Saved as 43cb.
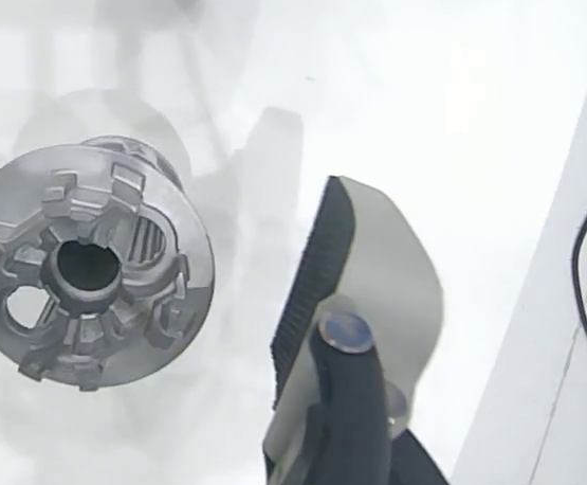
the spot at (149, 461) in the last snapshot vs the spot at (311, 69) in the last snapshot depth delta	4 cm
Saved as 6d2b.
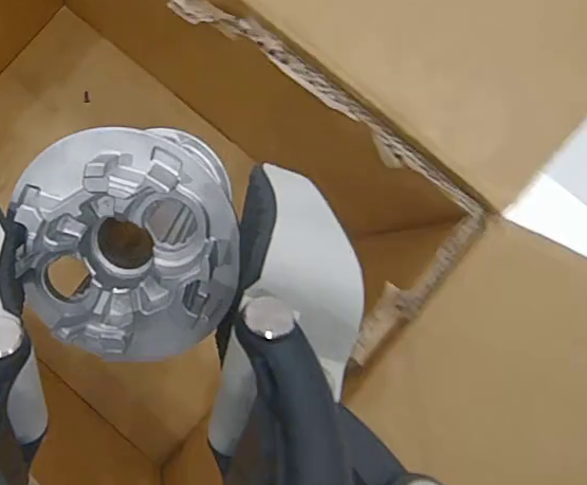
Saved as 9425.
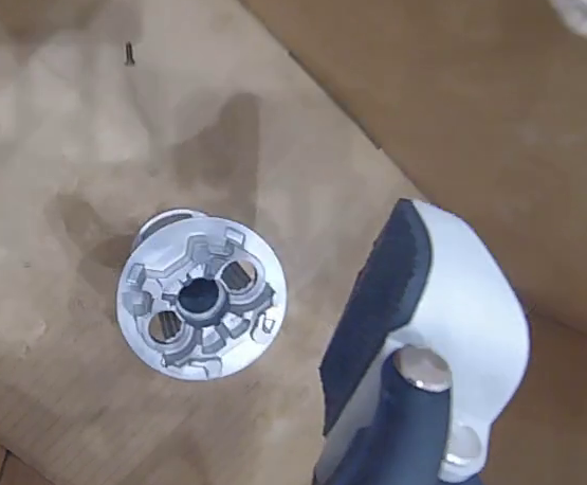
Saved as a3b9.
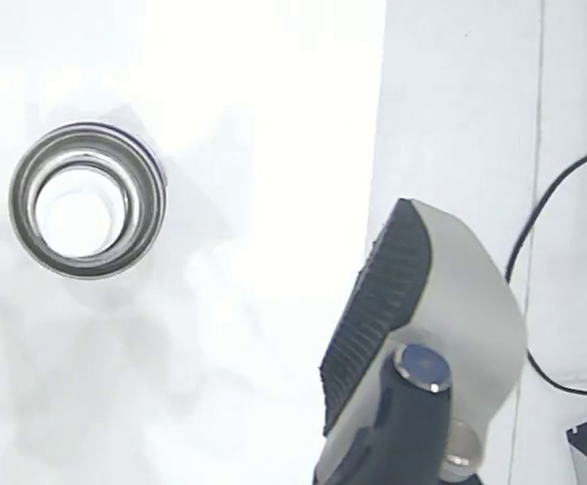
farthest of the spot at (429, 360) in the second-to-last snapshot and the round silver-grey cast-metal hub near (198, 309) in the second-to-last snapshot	the round silver-grey cast-metal hub near (198, 309) in the second-to-last snapshot
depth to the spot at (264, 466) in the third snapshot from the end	8 cm
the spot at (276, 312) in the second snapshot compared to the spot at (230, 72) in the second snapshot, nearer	the spot at (276, 312) in the second snapshot
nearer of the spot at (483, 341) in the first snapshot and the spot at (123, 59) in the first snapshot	the spot at (123, 59) in the first snapshot
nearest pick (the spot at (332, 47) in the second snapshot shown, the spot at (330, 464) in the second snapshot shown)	the spot at (330, 464) in the second snapshot shown
